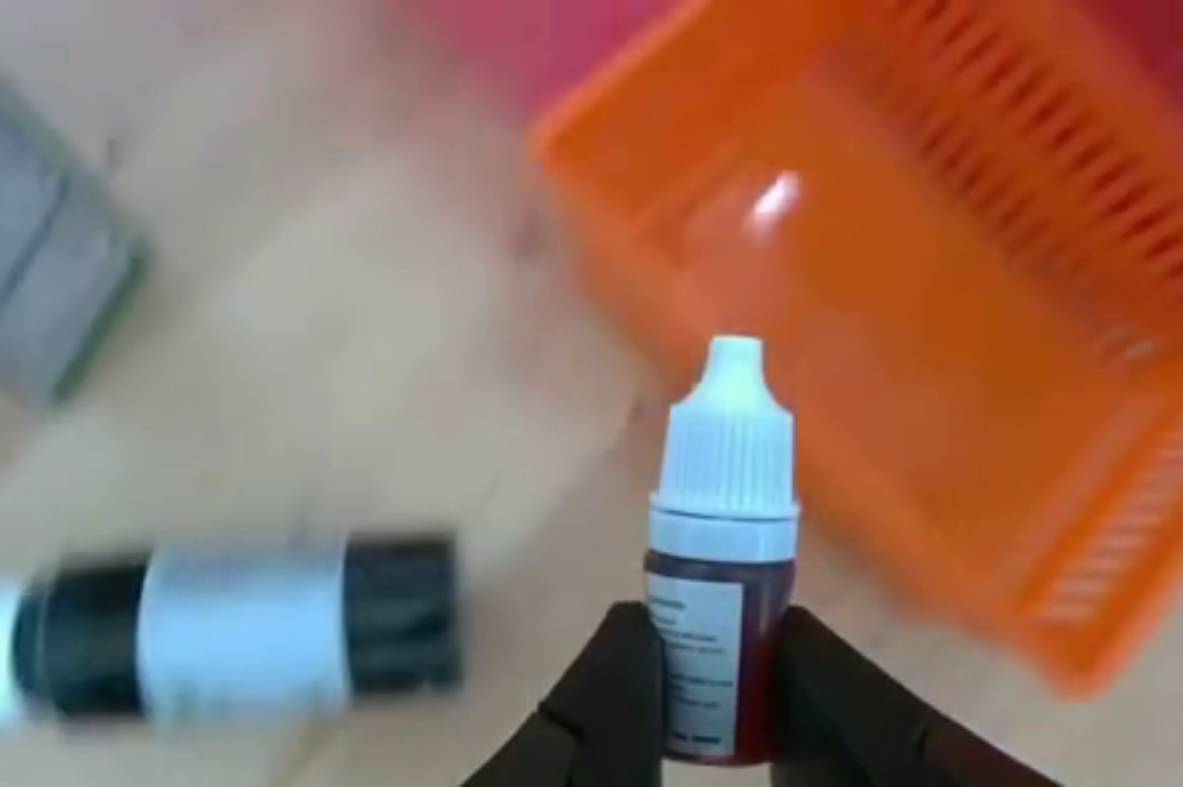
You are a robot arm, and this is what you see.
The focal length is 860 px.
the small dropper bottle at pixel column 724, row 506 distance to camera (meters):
0.094
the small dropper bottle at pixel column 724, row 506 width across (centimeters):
1.6
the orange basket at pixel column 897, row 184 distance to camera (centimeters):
23.1
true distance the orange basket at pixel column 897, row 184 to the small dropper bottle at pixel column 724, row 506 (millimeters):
171
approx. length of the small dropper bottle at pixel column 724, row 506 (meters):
0.047
